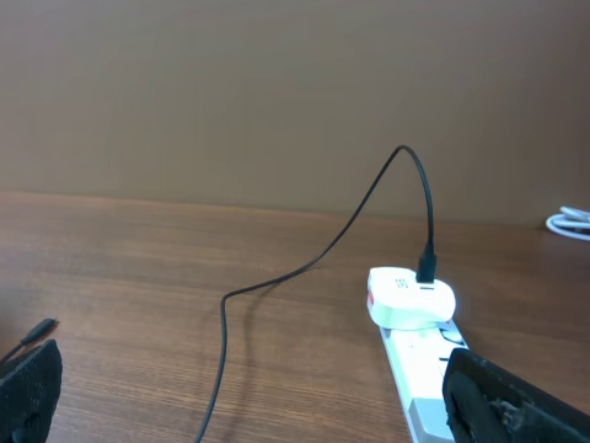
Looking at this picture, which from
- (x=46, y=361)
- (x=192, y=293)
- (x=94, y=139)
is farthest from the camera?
(x=94, y=139)

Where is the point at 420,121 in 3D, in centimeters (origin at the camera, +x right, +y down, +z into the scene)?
(17.2, -13.9, 57.1)

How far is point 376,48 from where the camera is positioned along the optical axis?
53.4 cm

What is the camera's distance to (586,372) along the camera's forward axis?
35.8cm

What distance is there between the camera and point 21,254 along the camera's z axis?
0.473 meters

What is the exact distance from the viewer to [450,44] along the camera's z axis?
1.732 ft

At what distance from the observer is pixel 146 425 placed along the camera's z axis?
0.276 metres

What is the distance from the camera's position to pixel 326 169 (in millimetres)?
609

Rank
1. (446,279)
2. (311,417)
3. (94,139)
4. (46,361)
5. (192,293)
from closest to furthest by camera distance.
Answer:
1. (46,361)
2. (311,417)
3. (192,293)
4. (446,279)
5. (94,139)

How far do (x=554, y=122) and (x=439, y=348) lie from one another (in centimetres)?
39.6

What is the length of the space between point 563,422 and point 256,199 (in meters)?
0.585

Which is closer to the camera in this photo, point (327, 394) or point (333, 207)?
point (327, 394)

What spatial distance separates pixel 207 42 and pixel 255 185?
0.218 metres

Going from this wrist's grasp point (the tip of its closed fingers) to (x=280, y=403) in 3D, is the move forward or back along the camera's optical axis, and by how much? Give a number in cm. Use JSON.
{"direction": "forward", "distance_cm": 21.0}

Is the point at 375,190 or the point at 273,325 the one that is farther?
the point at 375,190

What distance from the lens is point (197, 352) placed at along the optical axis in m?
0.345

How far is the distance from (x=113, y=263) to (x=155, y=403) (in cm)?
22.3

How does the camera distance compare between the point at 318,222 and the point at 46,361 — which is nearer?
the point at 46,361

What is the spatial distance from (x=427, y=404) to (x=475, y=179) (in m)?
0.404

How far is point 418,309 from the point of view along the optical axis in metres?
0.344

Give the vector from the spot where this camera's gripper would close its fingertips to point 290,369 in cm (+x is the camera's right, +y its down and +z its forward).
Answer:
(0.6, 9.0, 24.2)

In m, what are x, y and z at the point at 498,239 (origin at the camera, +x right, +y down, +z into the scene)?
(0.276, 0.024, 0.575)

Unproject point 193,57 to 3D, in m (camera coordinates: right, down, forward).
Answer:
(-0.144, -0.233, 0.550)

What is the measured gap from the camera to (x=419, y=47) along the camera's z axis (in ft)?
1.740

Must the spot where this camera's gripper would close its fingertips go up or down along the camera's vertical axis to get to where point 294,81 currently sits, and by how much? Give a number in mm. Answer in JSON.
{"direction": "up", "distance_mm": 229}

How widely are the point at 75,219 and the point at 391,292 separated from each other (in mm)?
469

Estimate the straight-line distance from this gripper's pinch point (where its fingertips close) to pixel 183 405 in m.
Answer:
0.237
